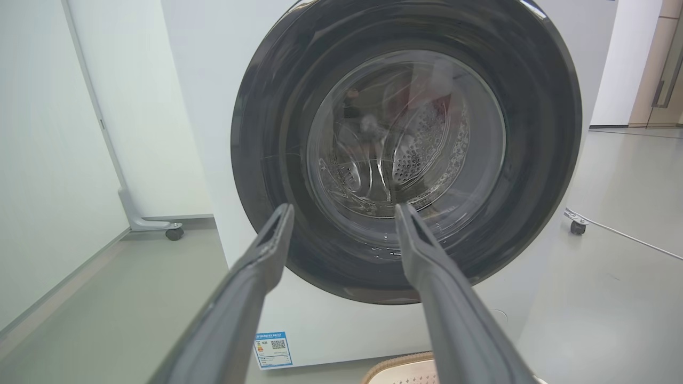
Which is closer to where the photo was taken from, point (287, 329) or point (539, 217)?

Point (539, 217)

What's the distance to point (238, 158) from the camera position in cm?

34.8 centimetres

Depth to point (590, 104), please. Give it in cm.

35.9 centimetres

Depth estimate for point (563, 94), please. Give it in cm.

32.6 centimetres

